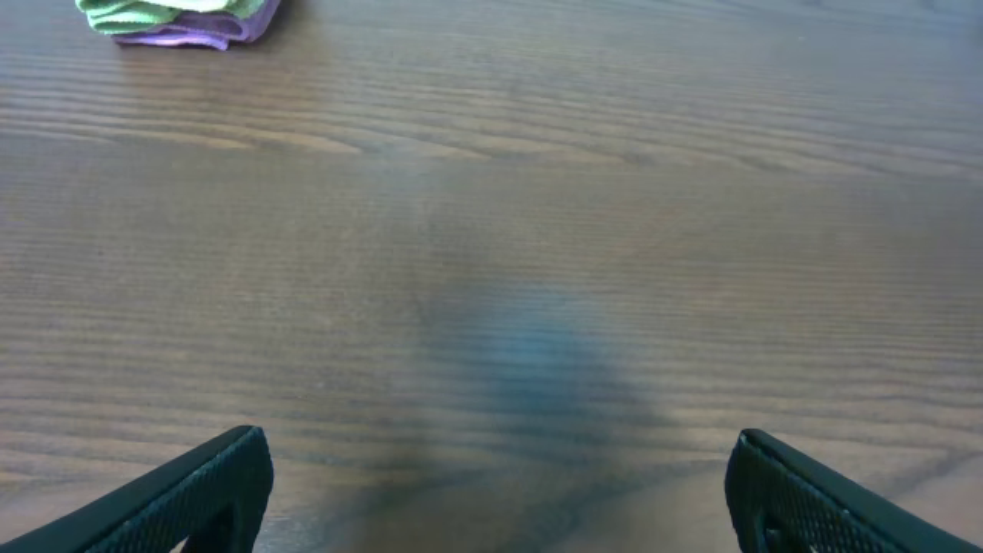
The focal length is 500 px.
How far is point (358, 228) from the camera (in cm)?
26.1
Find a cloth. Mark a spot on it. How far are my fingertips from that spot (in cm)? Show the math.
Where the fingertips would meet: at (490, 453), depth ≈ 9.5 cm
Cloth: at (212, 29), depth ≈ 32.3 cm
Forward = object depth - fingertip depth = 32.3 - 9.5 = 22.8 cm
Right of the fingertips ≈ -18.4 cm
Down from the fingertips ≈ -19.5 cm
Total distance = √(forward² + right² + down²) = √(22.8² + (-18.4)² + (-19.5)²) = 35.2 cm
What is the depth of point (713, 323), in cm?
24.8
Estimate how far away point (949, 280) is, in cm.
28.1
